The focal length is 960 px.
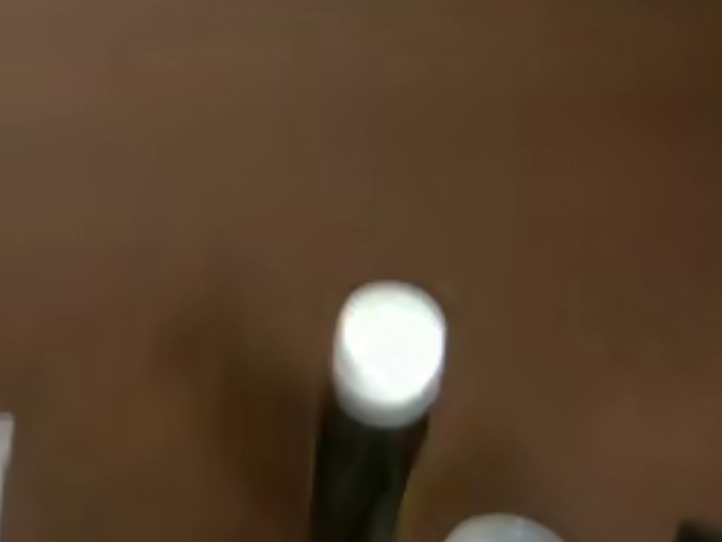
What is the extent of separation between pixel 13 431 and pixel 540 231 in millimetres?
251

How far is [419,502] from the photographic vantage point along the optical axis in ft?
1.207

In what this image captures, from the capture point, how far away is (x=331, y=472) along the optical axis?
31.2 cm

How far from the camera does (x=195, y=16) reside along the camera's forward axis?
0.553 m

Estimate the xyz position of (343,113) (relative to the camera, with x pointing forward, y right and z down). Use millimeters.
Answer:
(507, -11, -82)

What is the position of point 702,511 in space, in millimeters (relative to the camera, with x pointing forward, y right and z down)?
(380, 117, 85)

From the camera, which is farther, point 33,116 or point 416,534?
point 33,116

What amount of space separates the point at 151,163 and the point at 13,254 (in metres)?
0.086

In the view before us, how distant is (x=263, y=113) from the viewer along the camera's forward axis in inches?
19.76

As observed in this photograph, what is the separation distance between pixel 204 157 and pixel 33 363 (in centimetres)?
14.4

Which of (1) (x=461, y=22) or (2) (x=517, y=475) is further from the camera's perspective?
(1) (x=461, y=22)

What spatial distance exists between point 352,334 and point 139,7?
357mm

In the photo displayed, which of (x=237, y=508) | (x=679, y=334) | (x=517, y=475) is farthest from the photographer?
(x=679, y=334)

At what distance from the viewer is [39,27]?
1.761 feet

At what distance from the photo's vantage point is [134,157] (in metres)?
0.472

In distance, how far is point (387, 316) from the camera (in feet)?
0.909

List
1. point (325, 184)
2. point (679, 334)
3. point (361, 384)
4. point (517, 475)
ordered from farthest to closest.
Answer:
point (325, 184) → point (679, 334) → point (517, 475) → point (361, 384)

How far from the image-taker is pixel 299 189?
46.6 cm

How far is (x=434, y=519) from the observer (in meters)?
0.364

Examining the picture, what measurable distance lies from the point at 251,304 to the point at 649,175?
0.670ft

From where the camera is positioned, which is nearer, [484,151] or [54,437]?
[54,437]

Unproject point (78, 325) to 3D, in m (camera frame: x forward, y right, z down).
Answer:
(0.401, -0.122, 0.024)

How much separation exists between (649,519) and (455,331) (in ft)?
0.327
